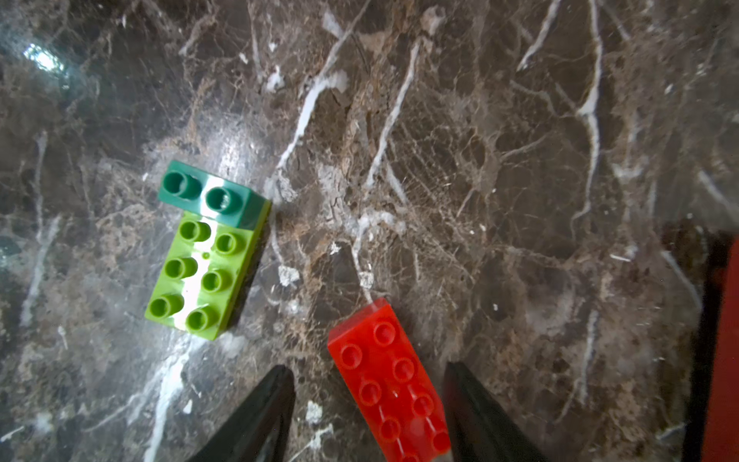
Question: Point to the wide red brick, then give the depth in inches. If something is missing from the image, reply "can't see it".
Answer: column 389, row 383, 4.3 inches

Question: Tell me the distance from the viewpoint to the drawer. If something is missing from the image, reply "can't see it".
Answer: can't see it

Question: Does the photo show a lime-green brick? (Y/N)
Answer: Y

